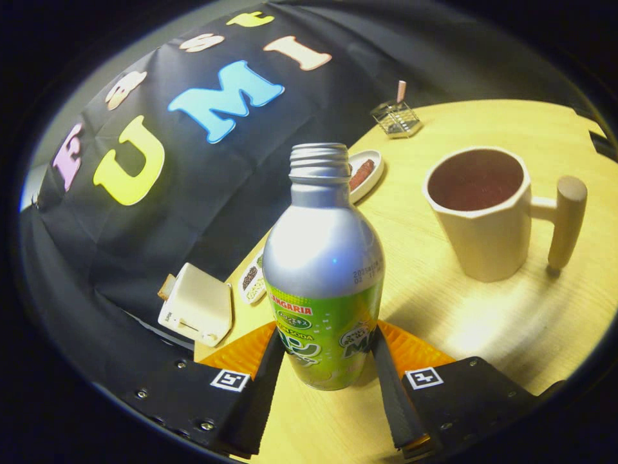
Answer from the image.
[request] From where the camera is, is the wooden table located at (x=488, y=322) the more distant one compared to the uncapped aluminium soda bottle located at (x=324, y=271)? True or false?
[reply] true
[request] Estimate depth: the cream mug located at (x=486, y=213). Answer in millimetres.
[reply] 91 mm
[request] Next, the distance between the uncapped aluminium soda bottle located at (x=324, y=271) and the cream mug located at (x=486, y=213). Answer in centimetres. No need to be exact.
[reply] 10 cm
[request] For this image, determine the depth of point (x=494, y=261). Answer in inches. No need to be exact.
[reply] 5 in
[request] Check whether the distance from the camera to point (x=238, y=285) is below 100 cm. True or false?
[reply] true
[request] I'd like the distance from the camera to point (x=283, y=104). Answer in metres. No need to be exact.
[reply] 0.63 m
